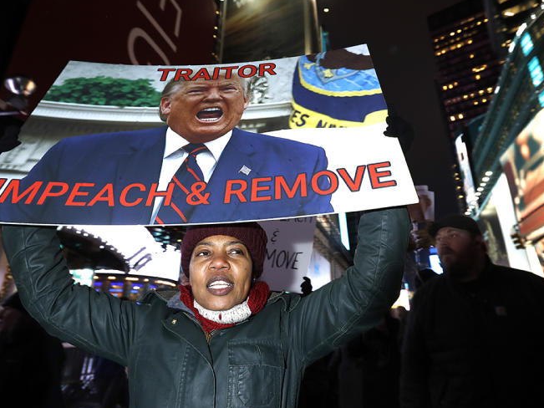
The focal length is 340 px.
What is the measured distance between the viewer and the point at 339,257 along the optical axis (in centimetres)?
4148

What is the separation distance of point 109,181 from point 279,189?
2.19 feet

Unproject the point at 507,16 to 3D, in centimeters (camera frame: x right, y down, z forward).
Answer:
(3399, -2704, 4784)

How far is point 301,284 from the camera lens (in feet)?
12.3

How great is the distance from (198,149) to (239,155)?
0.19 meters

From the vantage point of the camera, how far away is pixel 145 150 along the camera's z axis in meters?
1.44

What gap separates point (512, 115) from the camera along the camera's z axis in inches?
1390

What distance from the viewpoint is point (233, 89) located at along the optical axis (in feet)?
5.29

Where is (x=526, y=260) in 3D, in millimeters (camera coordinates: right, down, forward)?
(24307, 5373, 31653)

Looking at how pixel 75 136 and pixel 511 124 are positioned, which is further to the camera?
pixel 511 124

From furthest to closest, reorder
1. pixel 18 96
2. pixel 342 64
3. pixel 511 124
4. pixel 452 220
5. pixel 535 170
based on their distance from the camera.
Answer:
pixel 511 124 > pixel 535 170 > pixel 18 96 > pixel 452 220 > pixel 342 64

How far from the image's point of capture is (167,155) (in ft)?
4.60

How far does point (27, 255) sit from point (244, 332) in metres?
1.03

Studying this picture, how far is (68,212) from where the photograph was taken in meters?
1.25

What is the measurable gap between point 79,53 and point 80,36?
227 mm

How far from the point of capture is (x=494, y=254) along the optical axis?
4631cm

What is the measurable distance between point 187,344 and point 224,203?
0.66 m

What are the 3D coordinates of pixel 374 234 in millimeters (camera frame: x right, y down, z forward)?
(434, 128, 1414)

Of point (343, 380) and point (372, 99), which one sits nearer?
point (372, 99)

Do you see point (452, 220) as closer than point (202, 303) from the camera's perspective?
No

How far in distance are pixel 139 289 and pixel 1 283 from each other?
4.03m

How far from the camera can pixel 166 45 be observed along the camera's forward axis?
445 cm

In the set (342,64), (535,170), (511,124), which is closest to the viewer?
(342,64)
